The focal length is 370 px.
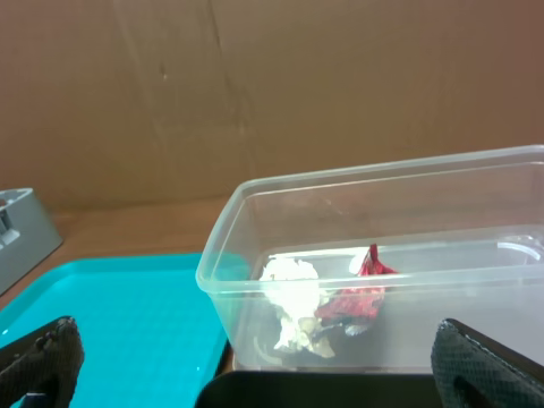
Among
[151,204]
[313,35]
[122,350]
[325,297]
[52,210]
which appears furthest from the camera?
[52,210]

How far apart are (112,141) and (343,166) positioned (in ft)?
1.35

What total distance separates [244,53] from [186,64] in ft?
0.31

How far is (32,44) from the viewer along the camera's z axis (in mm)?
590

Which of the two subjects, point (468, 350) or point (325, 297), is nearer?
point (468, 350)

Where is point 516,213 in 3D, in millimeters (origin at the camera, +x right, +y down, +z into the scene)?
(254, 10, 392)

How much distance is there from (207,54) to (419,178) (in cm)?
36.3

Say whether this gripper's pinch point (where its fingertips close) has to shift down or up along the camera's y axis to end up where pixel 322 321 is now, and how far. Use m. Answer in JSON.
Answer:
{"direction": "down", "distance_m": 0.050}

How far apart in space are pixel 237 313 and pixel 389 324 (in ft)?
0.36

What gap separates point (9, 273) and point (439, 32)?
2.280 feet

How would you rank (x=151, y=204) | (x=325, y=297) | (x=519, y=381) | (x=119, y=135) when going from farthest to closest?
(x=151, y=204) > (x=119, y=135) > (x=325, y=297) > (x=519, y=381)

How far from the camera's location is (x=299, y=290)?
0.25m

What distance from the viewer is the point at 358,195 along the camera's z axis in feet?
1.33

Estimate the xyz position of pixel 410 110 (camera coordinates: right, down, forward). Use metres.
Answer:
(0.204, -0.138, 0.551)

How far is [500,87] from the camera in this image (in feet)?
1.71

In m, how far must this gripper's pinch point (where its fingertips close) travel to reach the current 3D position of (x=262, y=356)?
0.23

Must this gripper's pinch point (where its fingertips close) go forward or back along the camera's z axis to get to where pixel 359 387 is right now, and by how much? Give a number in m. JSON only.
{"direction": "forward", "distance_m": 0.149}

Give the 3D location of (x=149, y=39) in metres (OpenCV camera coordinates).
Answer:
(-0.191, -0.256, 0.558)

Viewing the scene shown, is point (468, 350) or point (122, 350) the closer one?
point (468, 350)

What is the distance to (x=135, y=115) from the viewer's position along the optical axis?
621 mm

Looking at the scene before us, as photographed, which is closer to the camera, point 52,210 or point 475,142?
point 475,142

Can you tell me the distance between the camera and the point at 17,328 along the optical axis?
422 mm

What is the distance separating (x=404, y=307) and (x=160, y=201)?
1.788 feet

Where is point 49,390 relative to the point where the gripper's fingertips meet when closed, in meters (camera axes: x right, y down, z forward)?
(-0.046, 0.008, -0.015)

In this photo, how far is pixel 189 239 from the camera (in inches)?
21.57

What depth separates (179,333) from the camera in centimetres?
36.7

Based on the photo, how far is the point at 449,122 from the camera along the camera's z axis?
1.812ft
